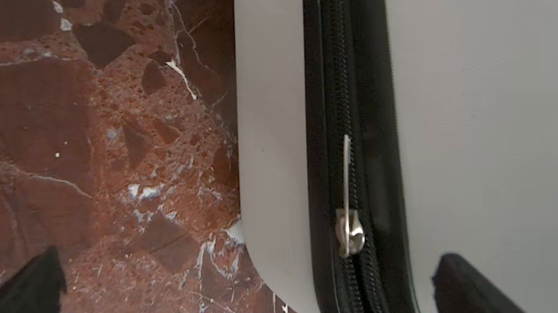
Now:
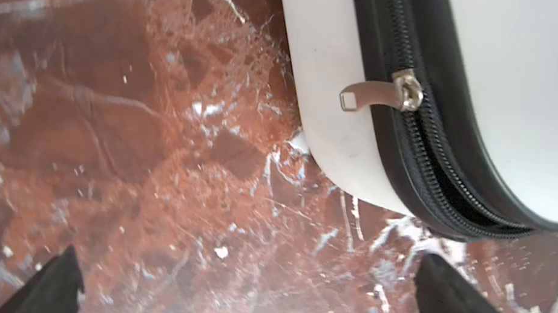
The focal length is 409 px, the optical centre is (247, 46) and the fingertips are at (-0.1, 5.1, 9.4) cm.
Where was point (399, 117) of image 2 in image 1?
[338, 257]
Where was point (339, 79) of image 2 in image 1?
[283, 183]
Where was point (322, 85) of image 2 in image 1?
[265, 187]
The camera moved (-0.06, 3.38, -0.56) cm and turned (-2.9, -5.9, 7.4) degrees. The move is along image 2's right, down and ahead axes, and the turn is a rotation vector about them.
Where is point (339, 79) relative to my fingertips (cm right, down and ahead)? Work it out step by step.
Same point in image 1: (283, 183)
Lens distortion: small
Corrected for the turn = (283, 183) rotated by (2.9, 5.9, -7.4) degrees = (341, 154)
Disparity in y = 154 - 79 = 75 px
Pixels from centre = 154 - 46 = 108 px
Depth = (focal length * move down - pixels from centre * move ahead) / disparity = (409 * 3.38 - 108 * (-0.56)) / 75 = (1382.42 - (-60.48)) / 75 = 1442.9 / 75 = 19.2 cm
Right of the camera ≈ 4.3 cm
Down from the camera ≈ 1.4 cm
From the fingertips = (right, down, depth) - fingertips = (4.3, 1.4, 19.2) - (-0.1, 5.1, 9.4) = (4.4, -3.7, 9.8) cm
Is that point where the fingertips would close? no
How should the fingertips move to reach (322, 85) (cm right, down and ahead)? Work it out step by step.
Same point in image 1: (265, 187)
Lens distortion: small, but non-square pixels can throw off triangulation
Estimated depth ≈ 20.8 cm
Right of the camera = (x - centre x) * depth / focal length = (322 - 247) * 20.8 / 409 = 3.8 cm
Down from the camera = (y - centre y) * depth / focal length = (85 - 46) * 20.8 / 409 = 2.0 cm
From the fingertips = (right, down, depth) - fingertips = (3.8, 2.0, 20.8) - (-0.1, 5.1, 9.4) = (3.9, -3.1, 11.4) cm
Is that point where the fingertips would close? no
